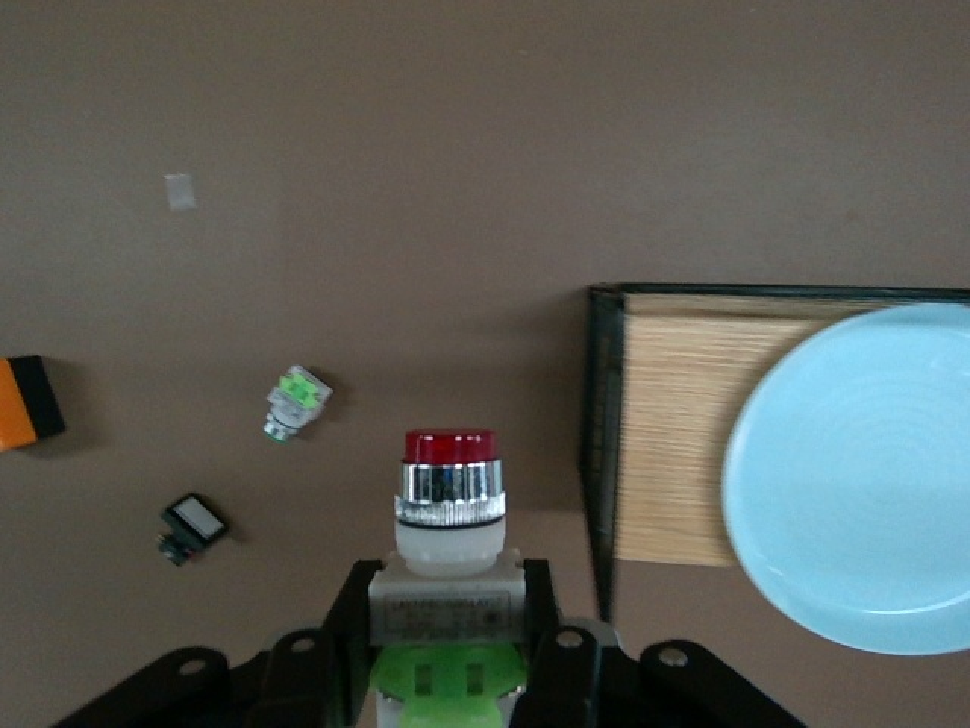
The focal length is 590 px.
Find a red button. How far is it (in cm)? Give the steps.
Location: (456, 446)
Edges: (406, 448), (495, 444)
Apparent span = √((495 − 406)² + (448 − 444)²) = 89 px
Physical span ≈ 2.3 cm
Distance = focal length × physical span / apparent span = 590 × 2.3 / 89 = 15.2 cm
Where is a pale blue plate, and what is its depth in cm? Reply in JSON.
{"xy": [846, 466], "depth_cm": 31.0}
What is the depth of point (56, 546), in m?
0.573
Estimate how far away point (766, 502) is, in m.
0.315
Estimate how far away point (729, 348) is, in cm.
31.2
